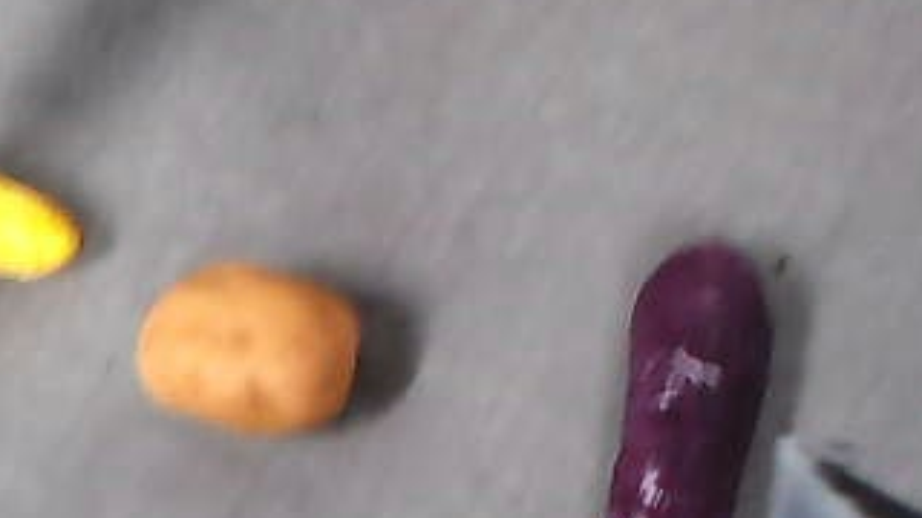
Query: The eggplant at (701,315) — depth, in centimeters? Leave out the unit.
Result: 41.3
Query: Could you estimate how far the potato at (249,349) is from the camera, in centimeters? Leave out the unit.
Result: 46.0
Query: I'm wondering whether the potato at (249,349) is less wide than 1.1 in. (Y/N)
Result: N
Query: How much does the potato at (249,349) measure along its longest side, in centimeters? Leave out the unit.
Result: 8.2
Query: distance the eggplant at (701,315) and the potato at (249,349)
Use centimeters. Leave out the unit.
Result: 15.7
